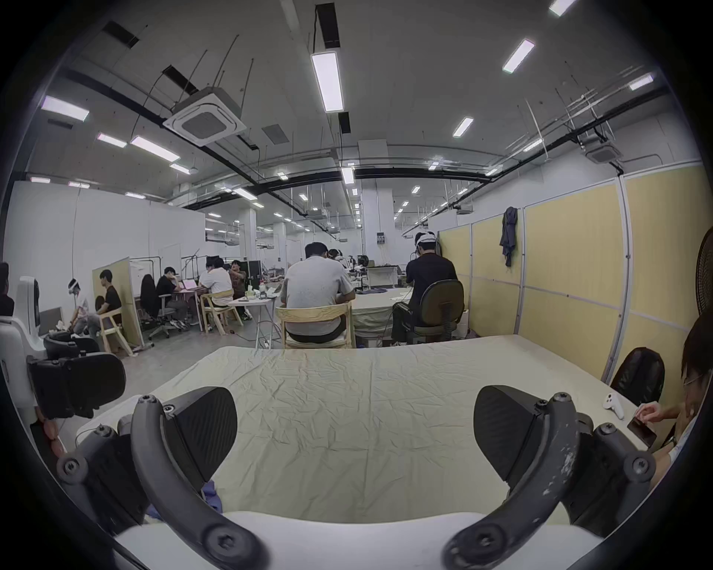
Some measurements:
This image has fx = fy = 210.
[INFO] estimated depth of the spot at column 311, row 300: 1.3 m
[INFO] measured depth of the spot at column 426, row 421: 0.6 m
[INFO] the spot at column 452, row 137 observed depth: 5.6 m
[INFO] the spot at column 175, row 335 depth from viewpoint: 2.7 m
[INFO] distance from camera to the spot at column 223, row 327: 3.1 m
